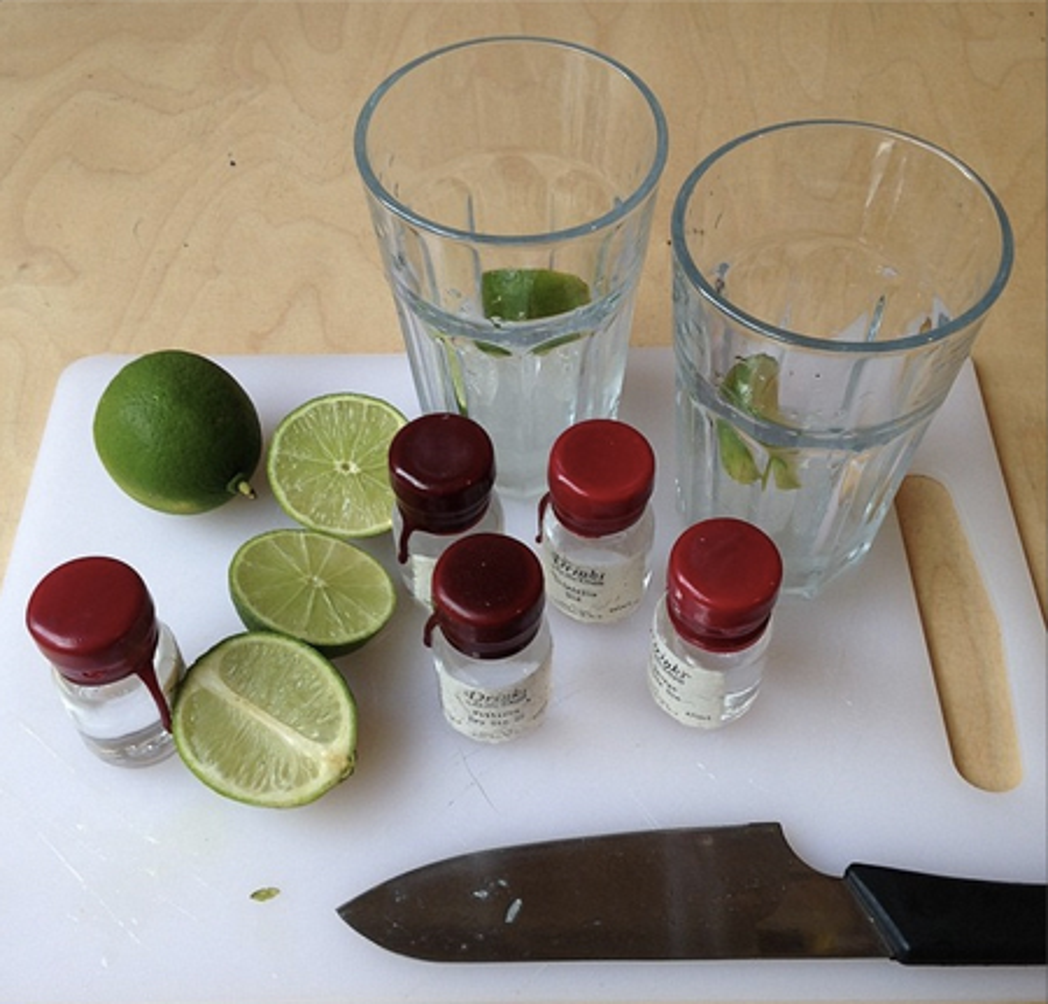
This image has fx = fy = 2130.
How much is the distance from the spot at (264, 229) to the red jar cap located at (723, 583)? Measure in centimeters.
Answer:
28.0 cm.
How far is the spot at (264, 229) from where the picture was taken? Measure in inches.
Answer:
31.1 in.
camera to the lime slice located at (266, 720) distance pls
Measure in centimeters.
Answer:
61.6 cm.
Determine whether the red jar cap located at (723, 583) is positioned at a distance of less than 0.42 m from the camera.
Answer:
Nope.
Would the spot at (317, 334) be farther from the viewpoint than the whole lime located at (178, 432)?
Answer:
Yep.
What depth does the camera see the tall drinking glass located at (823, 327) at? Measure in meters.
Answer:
0.701 m.
